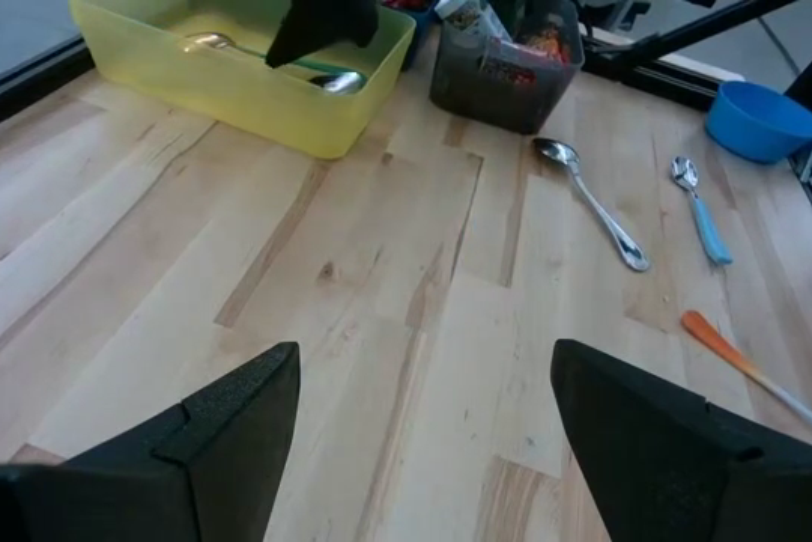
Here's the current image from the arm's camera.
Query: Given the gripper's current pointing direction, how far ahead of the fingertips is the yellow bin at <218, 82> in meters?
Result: 0.318 metres
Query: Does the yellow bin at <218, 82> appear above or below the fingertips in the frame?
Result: Above
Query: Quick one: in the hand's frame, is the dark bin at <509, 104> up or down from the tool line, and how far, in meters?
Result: Up: 0.050 metres
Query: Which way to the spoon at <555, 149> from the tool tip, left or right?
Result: Right
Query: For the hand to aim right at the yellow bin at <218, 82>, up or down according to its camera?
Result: Up
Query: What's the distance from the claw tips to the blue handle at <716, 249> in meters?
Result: 0.423 metres
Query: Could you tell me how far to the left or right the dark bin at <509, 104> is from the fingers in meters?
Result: Right: 0.112 metres
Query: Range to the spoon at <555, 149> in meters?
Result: 0.475 metres
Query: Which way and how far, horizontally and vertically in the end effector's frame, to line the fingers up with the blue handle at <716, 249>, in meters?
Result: Right: 0.280 metres, down: 0.067 metres
